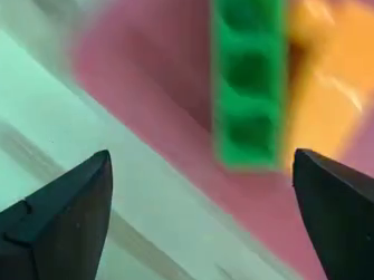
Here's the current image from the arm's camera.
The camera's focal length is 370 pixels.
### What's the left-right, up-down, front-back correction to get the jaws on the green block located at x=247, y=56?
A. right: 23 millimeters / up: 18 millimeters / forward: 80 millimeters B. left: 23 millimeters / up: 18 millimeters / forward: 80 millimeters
A

